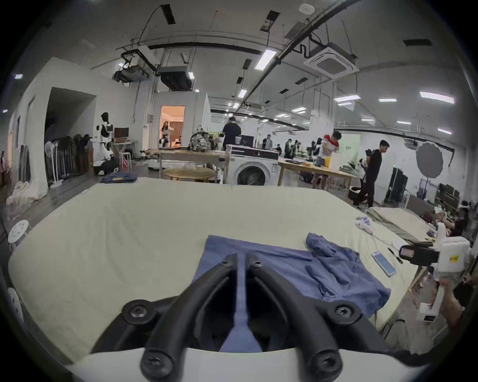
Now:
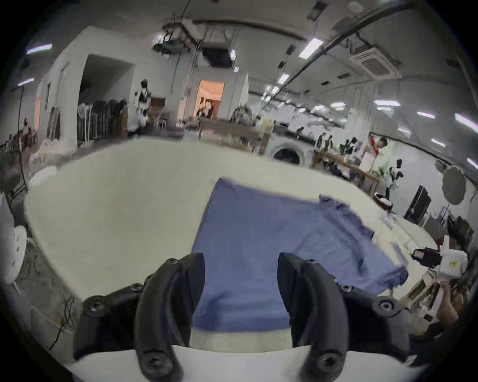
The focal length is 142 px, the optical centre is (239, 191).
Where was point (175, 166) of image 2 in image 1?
[123, 224]
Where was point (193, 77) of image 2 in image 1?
[154, 103]
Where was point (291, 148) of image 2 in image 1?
[254, 165]
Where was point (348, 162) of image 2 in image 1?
[316, 165]
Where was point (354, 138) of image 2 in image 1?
[319, 139]
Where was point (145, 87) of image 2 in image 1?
[106, 120]
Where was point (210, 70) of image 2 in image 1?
[170, 94]
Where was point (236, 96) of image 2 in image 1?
[198, 117]
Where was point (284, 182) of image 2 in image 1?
[242, 217]
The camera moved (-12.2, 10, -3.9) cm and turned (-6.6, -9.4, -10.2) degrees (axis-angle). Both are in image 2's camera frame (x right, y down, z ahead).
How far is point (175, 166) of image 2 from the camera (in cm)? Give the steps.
Same point in image 1: (123, 224)
Lens distortion: too large to triangulate
Depth ≈ 53.3 cm
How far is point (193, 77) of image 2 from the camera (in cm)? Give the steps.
Same point in image 1: (154, 103)
Lens distortion: too large to triangulate
Depth ≈ 482.9 cm
